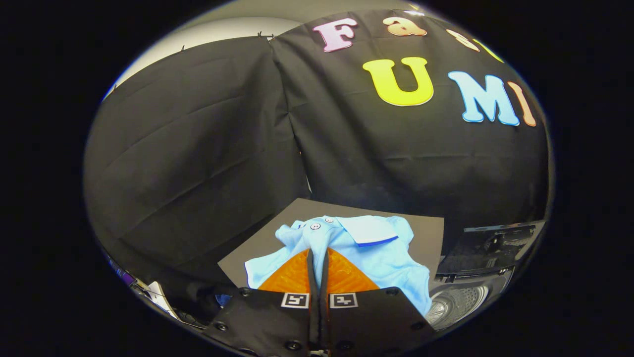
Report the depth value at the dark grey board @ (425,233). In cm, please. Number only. 24.5
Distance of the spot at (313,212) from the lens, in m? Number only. 0.384
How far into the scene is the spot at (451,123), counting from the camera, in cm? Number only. 53.5
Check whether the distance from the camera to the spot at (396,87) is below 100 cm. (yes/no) yes
